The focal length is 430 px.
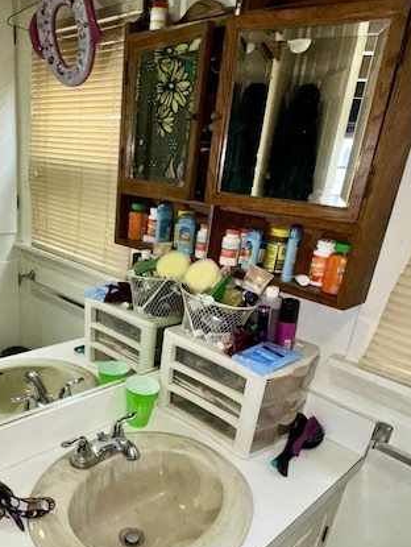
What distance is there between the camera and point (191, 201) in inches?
45.8

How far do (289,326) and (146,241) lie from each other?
440 mm

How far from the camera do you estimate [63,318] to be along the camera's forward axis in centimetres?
106

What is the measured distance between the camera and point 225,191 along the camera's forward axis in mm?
1146

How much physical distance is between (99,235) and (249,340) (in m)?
0.49

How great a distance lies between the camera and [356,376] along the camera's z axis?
1.18m

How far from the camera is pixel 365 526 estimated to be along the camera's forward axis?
122 centimetres

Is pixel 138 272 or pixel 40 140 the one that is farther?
pixel 138 272

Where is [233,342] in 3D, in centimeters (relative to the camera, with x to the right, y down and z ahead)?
(6, 18, 109)

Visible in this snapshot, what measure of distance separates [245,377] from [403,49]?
28.0 inches

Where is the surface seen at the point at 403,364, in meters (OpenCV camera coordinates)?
(0.46, 0.24, 1.14)

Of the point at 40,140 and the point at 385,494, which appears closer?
the point at 40,140

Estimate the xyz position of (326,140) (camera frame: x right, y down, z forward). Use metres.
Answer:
(0.26, -0.29, 1.11)

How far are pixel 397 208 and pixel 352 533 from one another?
0.89 metres

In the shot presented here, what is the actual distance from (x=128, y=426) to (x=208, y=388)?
9.3 inches

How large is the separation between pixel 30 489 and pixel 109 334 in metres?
0.47

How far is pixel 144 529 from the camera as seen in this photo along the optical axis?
99 cm

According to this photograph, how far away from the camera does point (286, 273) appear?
1125mm

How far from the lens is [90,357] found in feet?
3.75

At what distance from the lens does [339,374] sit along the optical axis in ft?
4.04
